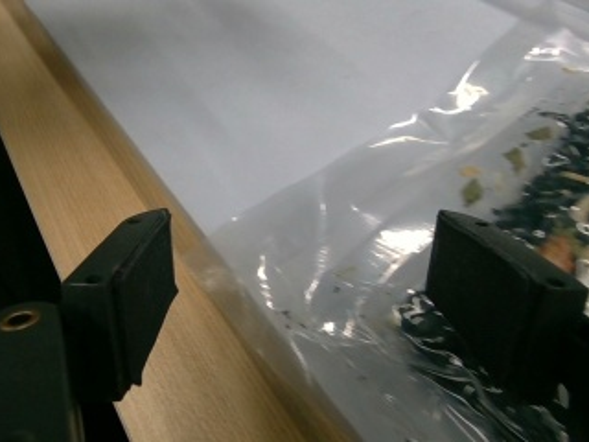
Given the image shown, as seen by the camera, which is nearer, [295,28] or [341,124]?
[341,124]

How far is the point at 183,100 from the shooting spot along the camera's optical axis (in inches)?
7.21

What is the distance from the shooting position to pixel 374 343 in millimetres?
122

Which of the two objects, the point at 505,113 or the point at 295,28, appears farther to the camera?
the point at 295,28

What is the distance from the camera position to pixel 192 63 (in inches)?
7.83

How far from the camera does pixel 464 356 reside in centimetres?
10.5

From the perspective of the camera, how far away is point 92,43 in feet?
0.69

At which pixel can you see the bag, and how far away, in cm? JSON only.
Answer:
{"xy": [473, 157], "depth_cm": 16.5}

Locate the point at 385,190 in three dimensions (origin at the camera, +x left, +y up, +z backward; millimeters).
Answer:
(-34, 12, -155)

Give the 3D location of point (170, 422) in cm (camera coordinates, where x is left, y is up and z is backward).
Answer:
(3.5, -5.7, -11.0)

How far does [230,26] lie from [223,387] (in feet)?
0.61

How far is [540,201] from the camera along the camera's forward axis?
0.15m

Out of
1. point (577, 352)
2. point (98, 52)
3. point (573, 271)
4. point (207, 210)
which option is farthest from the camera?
point (98, 52)

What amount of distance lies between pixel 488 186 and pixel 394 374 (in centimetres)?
8.3

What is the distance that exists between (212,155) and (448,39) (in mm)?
137

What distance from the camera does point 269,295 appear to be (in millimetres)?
129

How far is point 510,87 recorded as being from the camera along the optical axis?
18.8cm

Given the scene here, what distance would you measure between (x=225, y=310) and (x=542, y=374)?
0.09m
